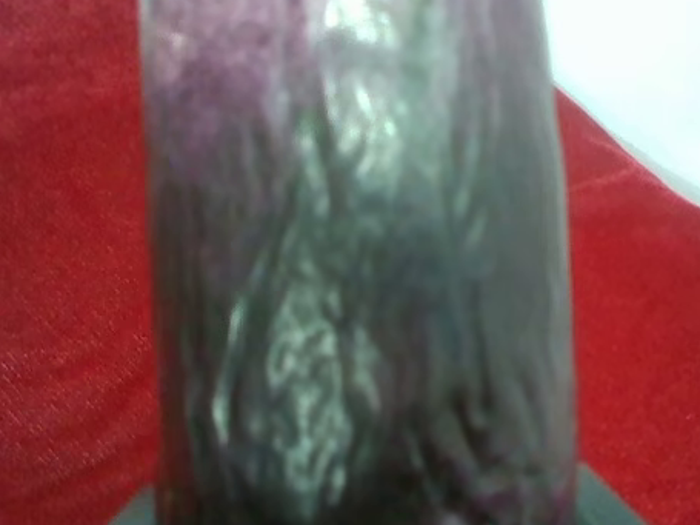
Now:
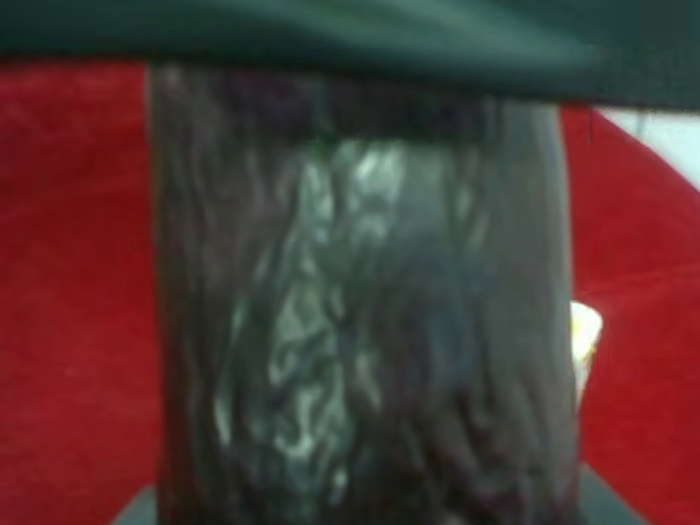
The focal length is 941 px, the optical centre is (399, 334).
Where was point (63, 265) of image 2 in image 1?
out of view
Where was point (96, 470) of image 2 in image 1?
out of view
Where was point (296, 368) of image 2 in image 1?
moved
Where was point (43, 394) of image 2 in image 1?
out of view
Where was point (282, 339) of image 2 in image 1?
moved
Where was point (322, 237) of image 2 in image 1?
moved
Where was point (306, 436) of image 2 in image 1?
moved
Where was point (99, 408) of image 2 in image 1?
out of view
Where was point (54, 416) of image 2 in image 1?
out of view
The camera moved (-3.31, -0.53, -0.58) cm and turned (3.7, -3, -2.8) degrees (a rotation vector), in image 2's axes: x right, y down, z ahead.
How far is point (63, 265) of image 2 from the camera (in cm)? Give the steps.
Match in image 1: out of view, so can't triangulate
Depth by eye: about 46.5 cm
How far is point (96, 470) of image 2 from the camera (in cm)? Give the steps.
Match in image 1: out of view, so can't triangulate
Depth by eye: about 39.2 cm
